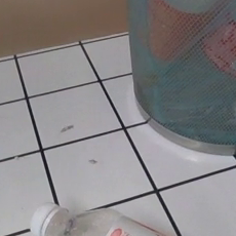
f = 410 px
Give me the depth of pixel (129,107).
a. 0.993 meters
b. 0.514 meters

b.

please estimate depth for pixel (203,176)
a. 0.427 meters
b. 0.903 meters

a.

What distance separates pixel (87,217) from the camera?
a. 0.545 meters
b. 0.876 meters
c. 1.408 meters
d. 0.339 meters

d.

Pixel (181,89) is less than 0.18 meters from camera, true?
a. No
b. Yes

a.

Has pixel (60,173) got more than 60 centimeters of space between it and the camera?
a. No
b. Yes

a.

